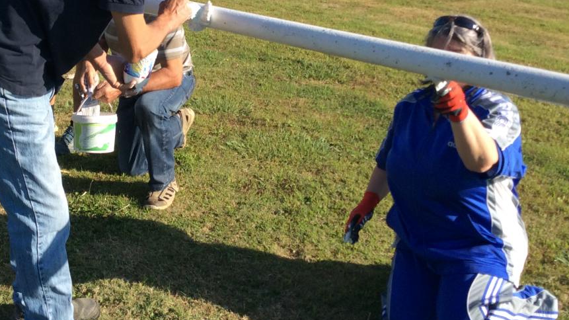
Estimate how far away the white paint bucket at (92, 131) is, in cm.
395.3
